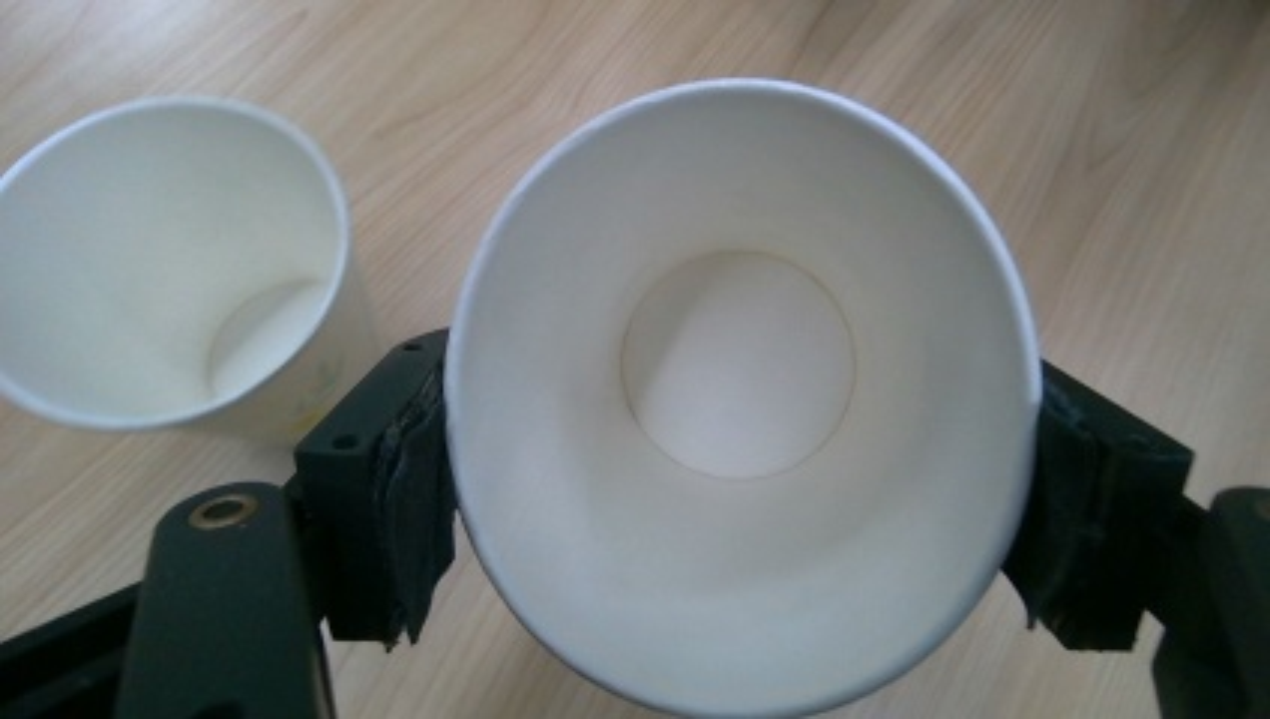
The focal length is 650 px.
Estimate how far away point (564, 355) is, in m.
0.11
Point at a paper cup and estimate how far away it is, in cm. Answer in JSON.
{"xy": [741, 396], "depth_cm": 13.8}
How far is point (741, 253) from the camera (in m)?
0.13
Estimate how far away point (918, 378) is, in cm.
9.8
